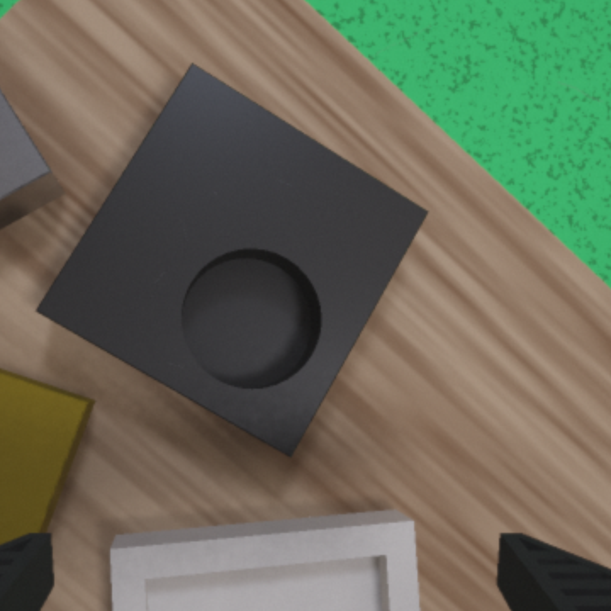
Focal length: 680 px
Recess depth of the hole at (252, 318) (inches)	0.6
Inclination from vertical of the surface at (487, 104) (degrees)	90
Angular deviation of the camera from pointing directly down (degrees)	12
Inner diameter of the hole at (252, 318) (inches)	1.5
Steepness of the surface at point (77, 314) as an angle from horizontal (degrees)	0
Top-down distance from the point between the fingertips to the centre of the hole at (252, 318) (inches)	2.1
